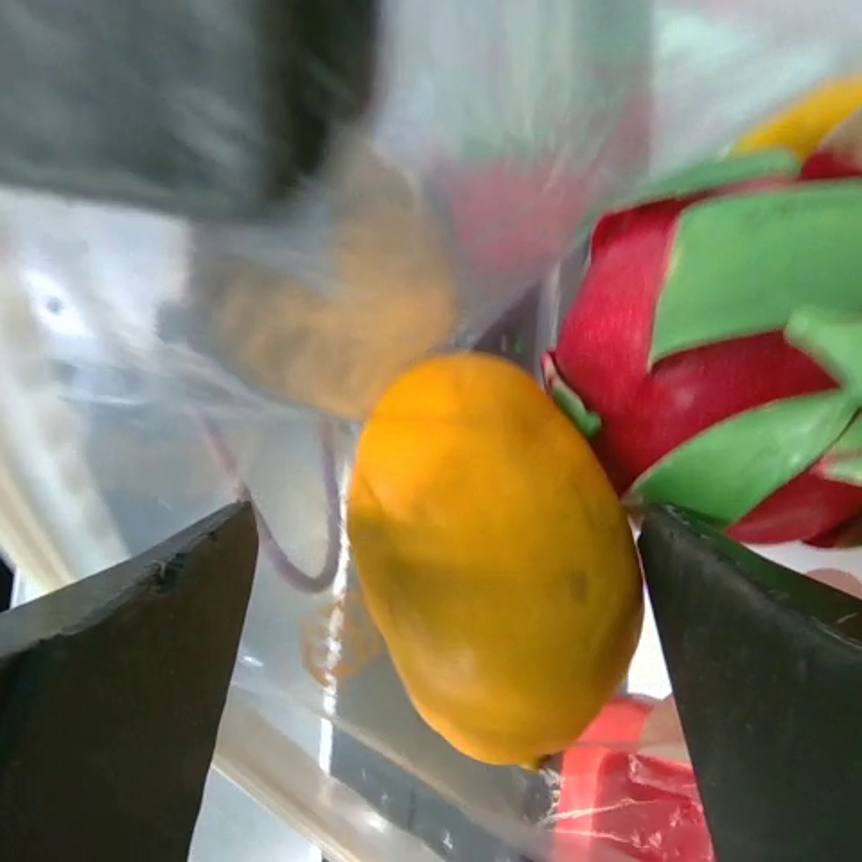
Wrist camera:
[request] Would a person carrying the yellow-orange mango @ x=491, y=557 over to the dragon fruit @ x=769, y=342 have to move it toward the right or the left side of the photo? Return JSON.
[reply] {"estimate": "right"}
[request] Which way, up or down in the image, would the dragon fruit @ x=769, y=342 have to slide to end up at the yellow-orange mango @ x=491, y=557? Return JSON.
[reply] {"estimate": "down"}
